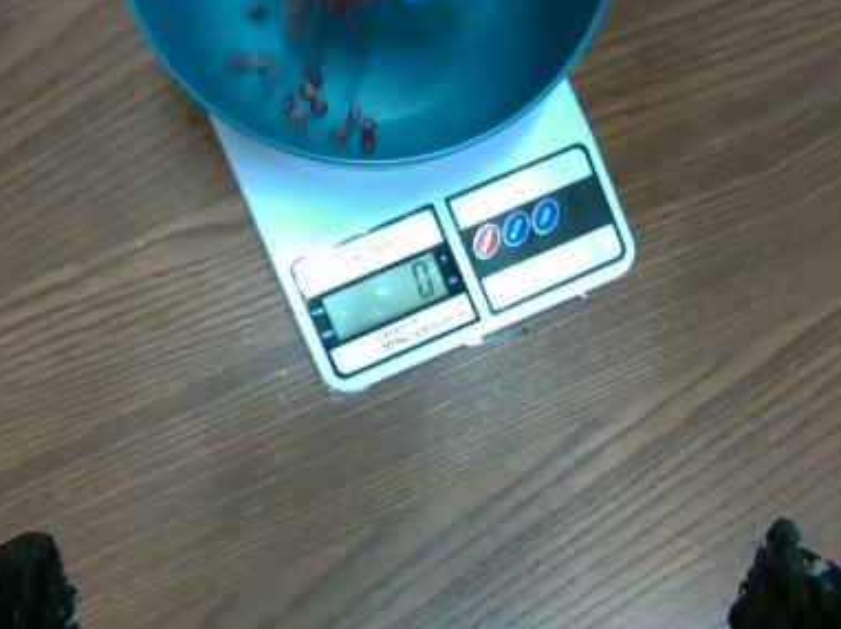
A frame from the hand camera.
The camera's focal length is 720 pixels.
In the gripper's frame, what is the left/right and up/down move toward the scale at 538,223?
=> 2.1 in to the right; 1.1 in down
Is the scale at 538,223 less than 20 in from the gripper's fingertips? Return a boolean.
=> true
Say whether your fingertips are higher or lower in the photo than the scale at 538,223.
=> lower
